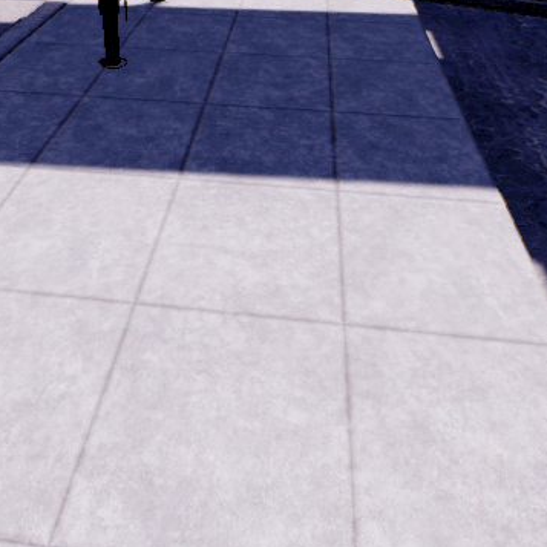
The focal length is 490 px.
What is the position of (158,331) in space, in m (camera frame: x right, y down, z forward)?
(-0.67, 0.31, 2.86)

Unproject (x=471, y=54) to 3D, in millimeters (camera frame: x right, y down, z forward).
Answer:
(2884, -3239, 6996)

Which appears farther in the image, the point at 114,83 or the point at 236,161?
the point at 114,83

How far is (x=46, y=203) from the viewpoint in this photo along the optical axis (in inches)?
139

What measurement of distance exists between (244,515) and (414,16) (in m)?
6.56

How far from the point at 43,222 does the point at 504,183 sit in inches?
165

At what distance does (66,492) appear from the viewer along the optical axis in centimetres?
228

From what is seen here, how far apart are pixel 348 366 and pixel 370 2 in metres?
6.12

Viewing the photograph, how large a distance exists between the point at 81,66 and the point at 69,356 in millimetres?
3773

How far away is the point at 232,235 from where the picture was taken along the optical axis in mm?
3410

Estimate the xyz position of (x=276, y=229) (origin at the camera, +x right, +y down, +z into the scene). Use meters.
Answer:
(0.01, -0.34, 3.48)

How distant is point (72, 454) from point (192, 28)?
211 inches

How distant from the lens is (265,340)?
9.39ft

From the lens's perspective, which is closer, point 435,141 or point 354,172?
point 354,172

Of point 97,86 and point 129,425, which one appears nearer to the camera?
point 129,425

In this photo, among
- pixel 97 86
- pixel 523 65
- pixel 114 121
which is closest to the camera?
pixel 114 121

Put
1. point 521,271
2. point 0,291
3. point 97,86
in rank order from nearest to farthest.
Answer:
1. point 0,291
2. point 521,271
3. point 97,86

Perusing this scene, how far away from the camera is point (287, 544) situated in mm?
2224

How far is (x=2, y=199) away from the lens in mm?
3530

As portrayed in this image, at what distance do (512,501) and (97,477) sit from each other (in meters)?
1.84

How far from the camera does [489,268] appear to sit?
10.9ft

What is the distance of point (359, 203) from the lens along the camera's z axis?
371cm

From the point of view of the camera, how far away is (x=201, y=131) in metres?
4.29
